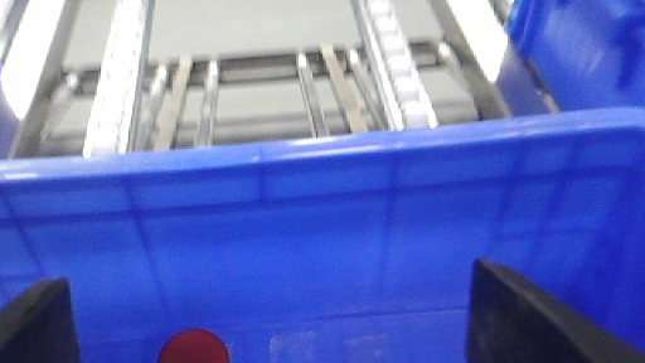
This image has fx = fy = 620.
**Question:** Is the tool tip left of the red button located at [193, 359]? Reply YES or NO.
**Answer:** NO

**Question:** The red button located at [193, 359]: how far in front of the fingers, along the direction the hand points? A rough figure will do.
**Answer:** About 17 cm

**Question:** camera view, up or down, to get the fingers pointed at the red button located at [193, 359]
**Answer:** Down

